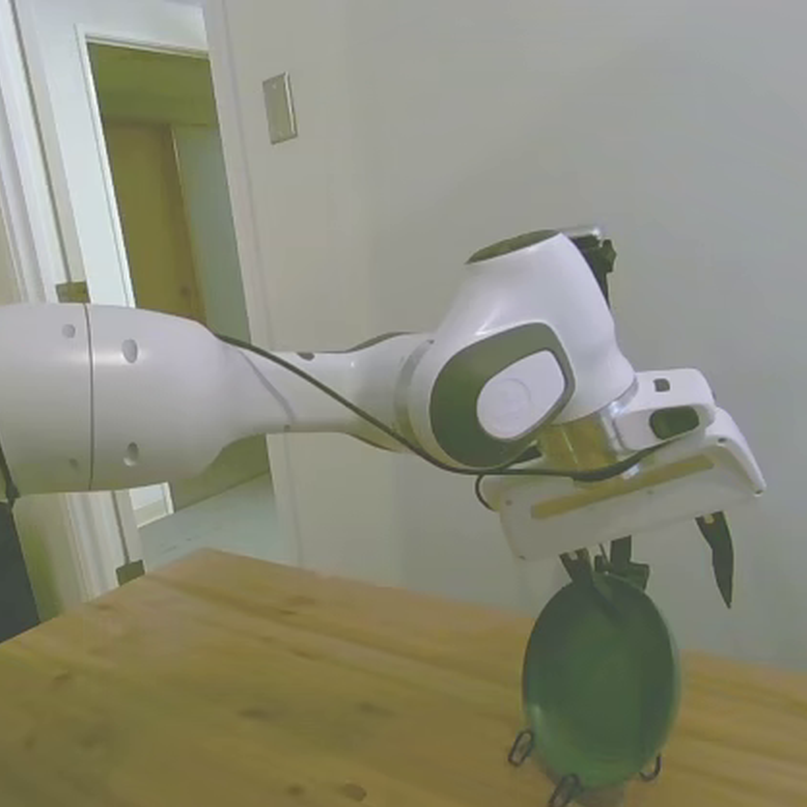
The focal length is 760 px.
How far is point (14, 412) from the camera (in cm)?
39.0
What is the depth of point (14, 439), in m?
0.394
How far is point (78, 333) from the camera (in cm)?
40.8
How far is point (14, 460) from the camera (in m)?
0.401
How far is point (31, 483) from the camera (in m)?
0.418
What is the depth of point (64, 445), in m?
0.404
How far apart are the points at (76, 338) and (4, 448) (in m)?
0.068
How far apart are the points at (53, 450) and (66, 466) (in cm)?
1.3
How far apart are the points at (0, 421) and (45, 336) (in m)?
0.050
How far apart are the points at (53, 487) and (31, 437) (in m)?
0.042
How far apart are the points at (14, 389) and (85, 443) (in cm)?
4.5
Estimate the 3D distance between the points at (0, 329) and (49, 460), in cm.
7.2
